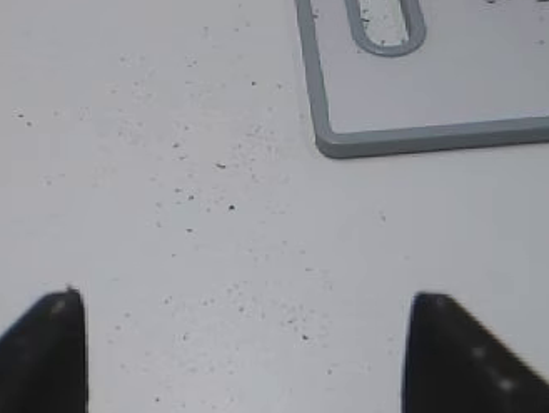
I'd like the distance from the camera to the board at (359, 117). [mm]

418 millimeters

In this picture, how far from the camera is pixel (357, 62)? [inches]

17.3 inches

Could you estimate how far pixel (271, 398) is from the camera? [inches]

13.7 inches

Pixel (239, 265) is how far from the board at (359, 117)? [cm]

10.1 centimeters

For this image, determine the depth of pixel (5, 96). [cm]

44.1 centimeters

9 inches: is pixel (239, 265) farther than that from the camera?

yes

